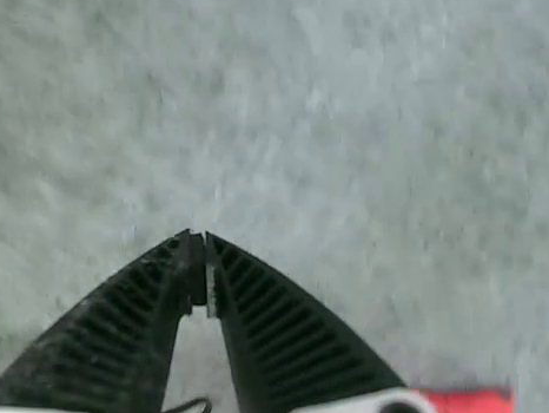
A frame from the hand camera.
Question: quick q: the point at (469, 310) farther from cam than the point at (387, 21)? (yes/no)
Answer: Yes

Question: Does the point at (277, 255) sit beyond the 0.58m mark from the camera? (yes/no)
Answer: No

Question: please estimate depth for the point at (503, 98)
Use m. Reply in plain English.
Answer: The camera is 0.276m from the point at (503, 98).

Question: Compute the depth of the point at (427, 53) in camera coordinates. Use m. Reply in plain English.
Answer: Roughly 0.262m from the viewpoint.

